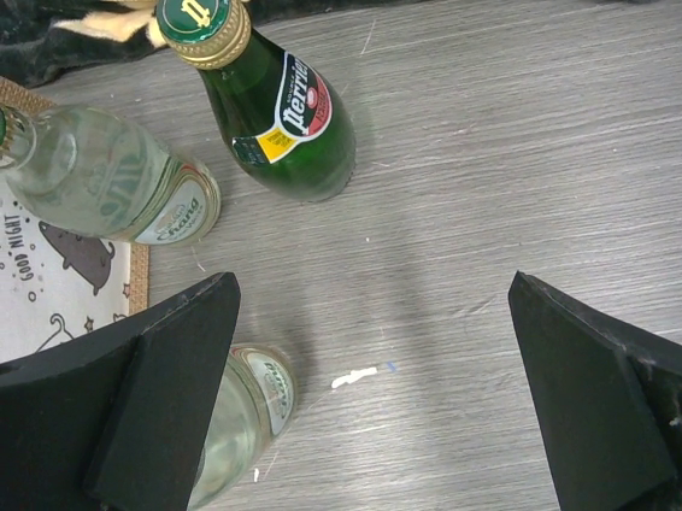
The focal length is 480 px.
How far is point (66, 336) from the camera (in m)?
0.247
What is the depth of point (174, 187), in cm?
26.0
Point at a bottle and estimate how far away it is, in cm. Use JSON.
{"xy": [282, 118], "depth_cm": 20.7}
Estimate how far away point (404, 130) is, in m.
0.332
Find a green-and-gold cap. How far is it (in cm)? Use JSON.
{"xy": [205, 23], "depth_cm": 14.9}
